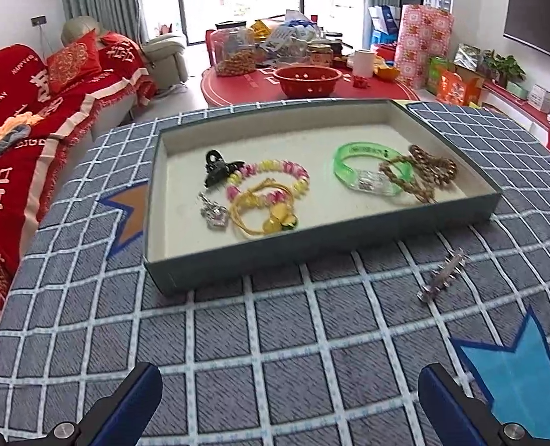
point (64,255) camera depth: 0.24 m.
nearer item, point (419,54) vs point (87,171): Point (87,171).
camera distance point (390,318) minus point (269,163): -0.12 m.
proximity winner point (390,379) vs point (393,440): Point (393,440).
